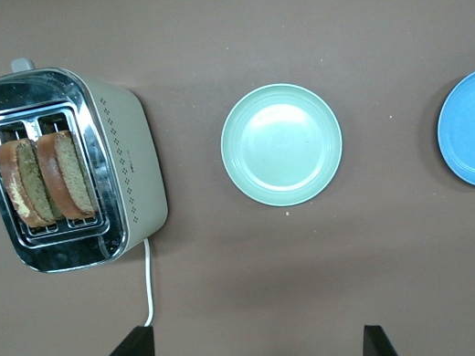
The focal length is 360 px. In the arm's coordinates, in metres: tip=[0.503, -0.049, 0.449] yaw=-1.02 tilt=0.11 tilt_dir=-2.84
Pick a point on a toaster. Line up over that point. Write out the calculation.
Toaster: pixel (33, 103)
Where the gripper would land: (283, 185)
Gap right in the picture ≈ -0.289 m
Gap up in the picture ≈ 0.131 m
Picture right, in the arm's axes = (cos(yaw), sin(yaw)) = (cos(-1.02), sin(-1.02)) = (0.523, -0.852)
Picture up, in the arm's axes = (-sin(yaw), cos(yaw)) = (0.852, 0.523)
Move = gap right × picture right + gap up × picture up = -0.289 × (0.523, -0.852) + 0.131 × (0.852, 0.523) = (-0.040, 0.315) m
Target = tip + move = (0.503, -0.049) + (-0.040, 0.315) = (0.463, 0.266) m
Length of the move = √((-0.040)² + 0.315²) = 0.318 m
Lined up before the move (within 0.02 m)? 0.318 ≥ 0.02, so no
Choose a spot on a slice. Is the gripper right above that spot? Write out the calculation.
Slice: pixel (58, 161)
Where the gripper would land: (283, 185)
Gap right in the picture ≈ -0.241 m
Gap up in the picture ≈ 0.066 m
Picture right, in the arm's axes = (cos(yaw), sin(yaw)) = (cos(-1.02), sin(-1.02)) = (0.523, -0.852)
Picture up, in the arm's axes = (-sin(yaw), cos(yaw)) = (0.852, 0.523)
Move = gap right × picture right + gap up × picture up = -0.241 × (0.523, -0.852) + 0.066 × (0.852, 0.523) = (-0.070, 0.240) m
Target = tip + move = (0.503, -0.049) + (-0.070, 0.240) = (0.433, 0.191) m
Length of the move = √((-0.070)² + 0.240²) = 0.250 m
Lined up (within 0.02 m)? 0.250 ≥ 0.02, so no
